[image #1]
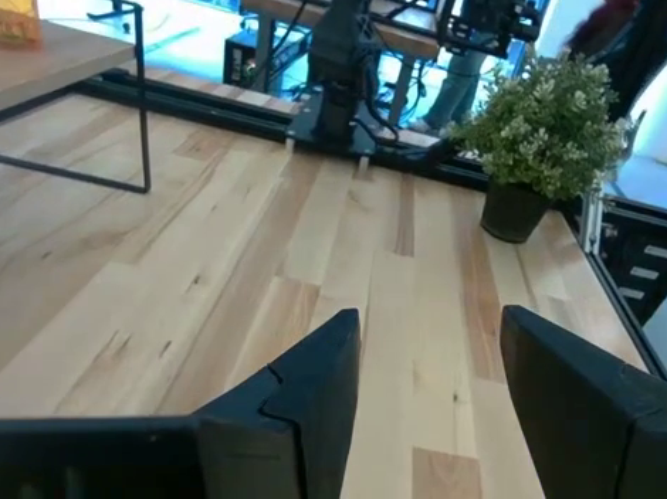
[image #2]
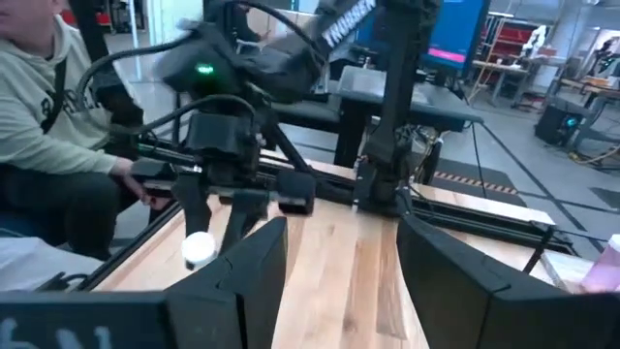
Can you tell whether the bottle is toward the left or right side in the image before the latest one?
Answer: left
